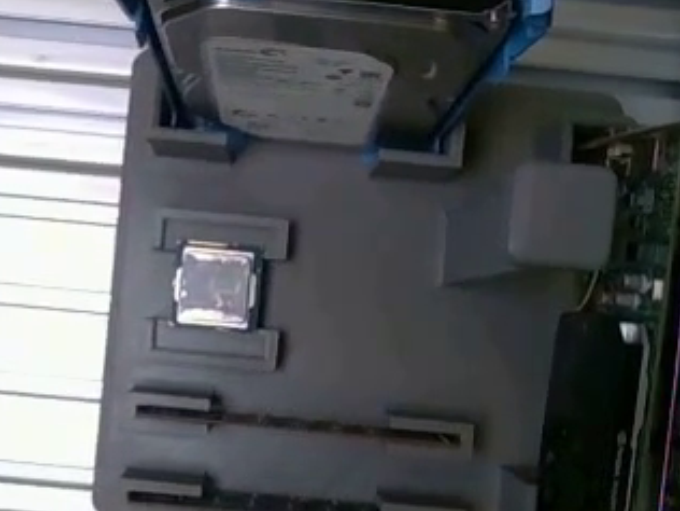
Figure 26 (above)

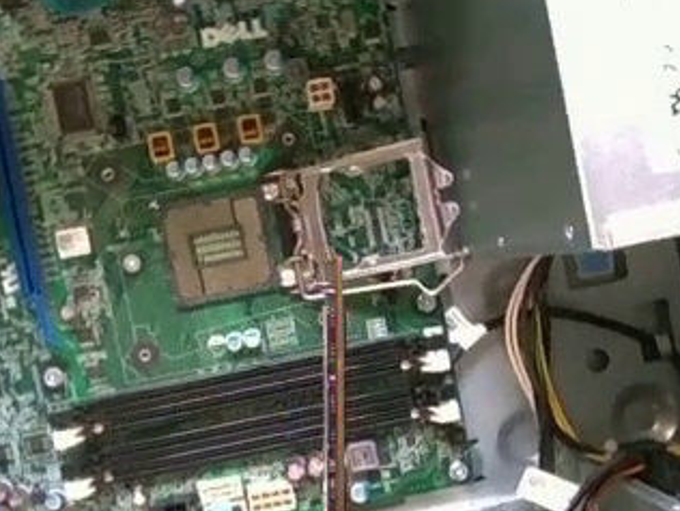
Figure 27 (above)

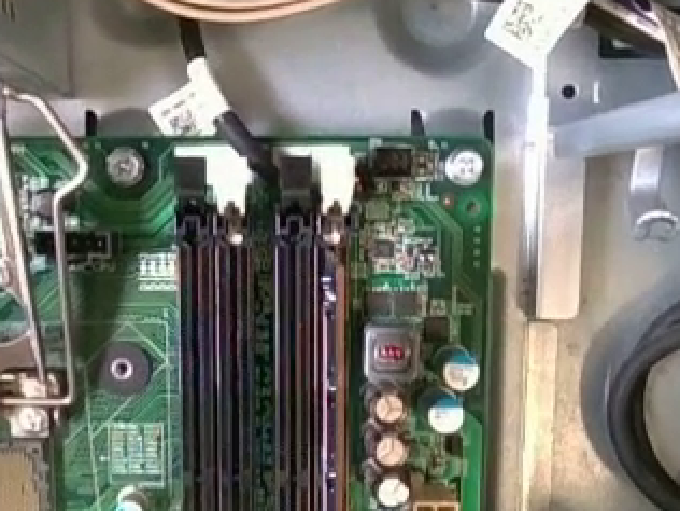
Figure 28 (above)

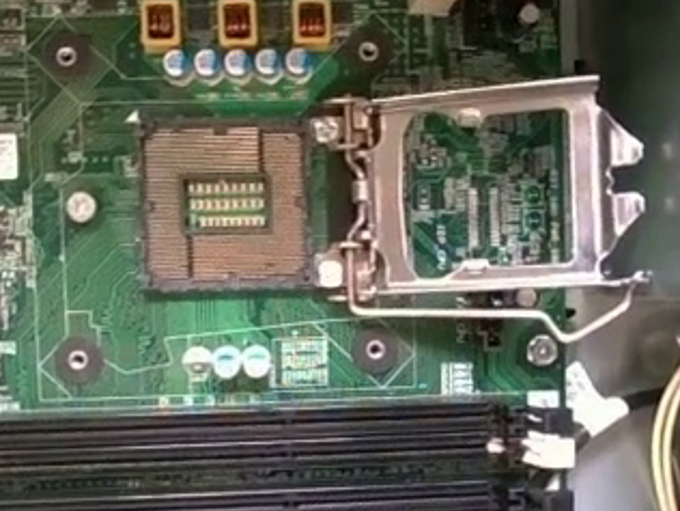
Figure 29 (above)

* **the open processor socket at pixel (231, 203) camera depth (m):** 0.213
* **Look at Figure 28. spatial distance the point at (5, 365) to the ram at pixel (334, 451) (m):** 0.071
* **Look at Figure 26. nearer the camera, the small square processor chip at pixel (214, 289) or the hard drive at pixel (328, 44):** hard drive
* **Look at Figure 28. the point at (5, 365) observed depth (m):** 0.171
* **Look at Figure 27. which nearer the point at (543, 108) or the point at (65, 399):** point at (543, 108)
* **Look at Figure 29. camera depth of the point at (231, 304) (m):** 0.213
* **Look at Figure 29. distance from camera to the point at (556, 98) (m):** 0.204
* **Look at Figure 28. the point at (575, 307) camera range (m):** 0.195
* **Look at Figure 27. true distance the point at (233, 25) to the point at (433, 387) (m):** 0.167
